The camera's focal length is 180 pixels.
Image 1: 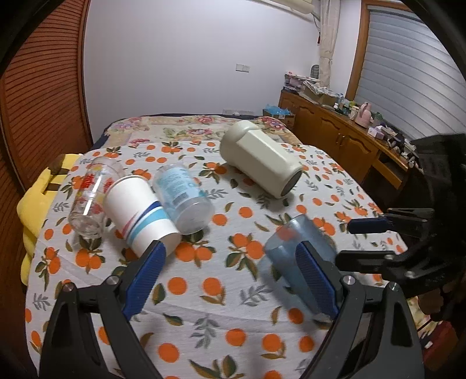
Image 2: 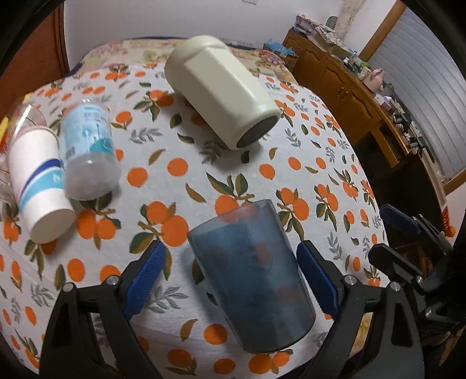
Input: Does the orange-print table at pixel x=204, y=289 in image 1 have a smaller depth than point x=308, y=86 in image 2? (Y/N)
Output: Y
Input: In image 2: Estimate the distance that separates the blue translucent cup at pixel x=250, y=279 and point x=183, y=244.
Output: approximately 7 cm
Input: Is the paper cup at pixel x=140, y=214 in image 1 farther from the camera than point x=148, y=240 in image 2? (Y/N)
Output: Y
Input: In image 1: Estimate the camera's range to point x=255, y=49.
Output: approximately 161 cm
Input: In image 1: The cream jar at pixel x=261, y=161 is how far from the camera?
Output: approximately 27 cm
